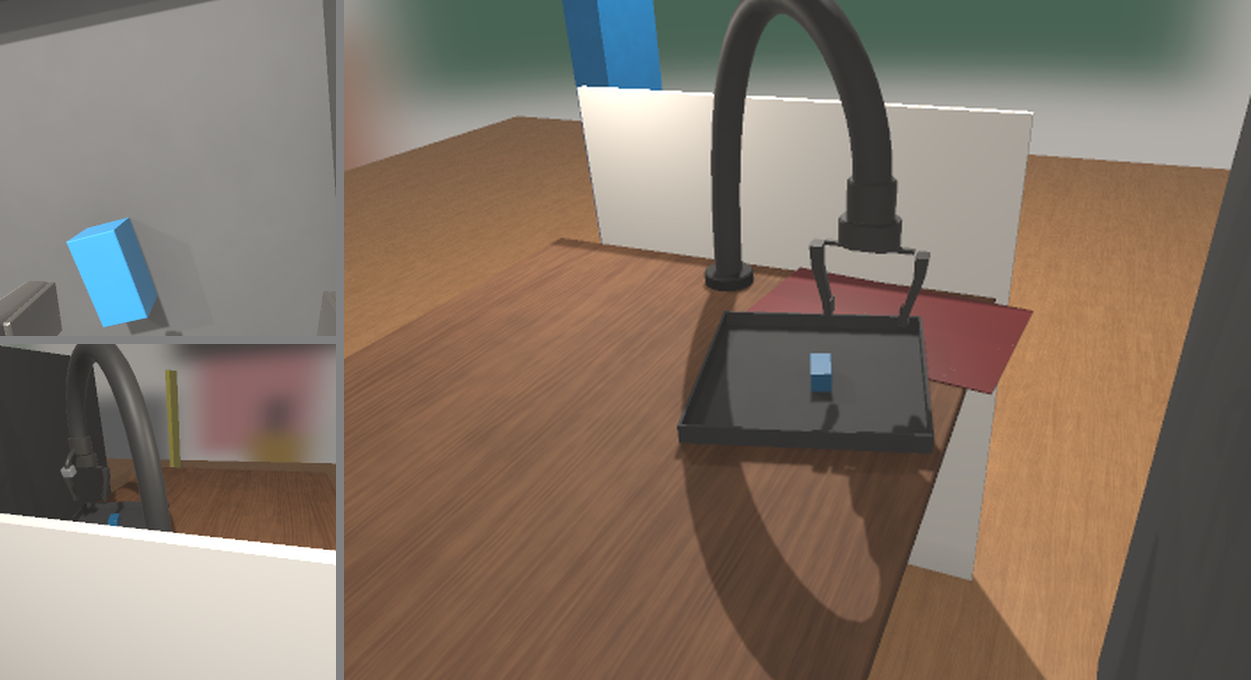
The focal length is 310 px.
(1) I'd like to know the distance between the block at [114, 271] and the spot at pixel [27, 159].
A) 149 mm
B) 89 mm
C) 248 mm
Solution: B
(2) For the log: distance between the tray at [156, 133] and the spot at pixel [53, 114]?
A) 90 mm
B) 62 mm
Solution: B
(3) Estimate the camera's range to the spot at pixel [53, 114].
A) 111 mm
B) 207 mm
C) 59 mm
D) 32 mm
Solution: B
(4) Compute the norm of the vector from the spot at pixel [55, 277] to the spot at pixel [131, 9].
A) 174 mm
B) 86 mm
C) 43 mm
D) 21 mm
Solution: A
